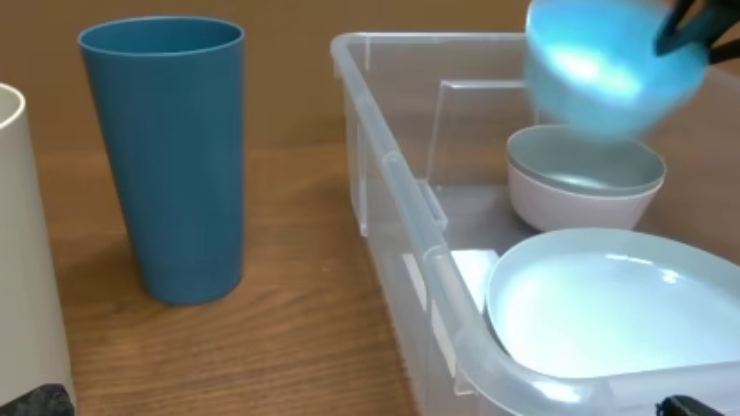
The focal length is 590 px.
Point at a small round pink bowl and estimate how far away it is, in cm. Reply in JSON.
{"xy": [586, 180], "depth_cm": 45.1}
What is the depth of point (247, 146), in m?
0.60
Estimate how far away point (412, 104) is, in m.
0.49
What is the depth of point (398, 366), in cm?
33.9
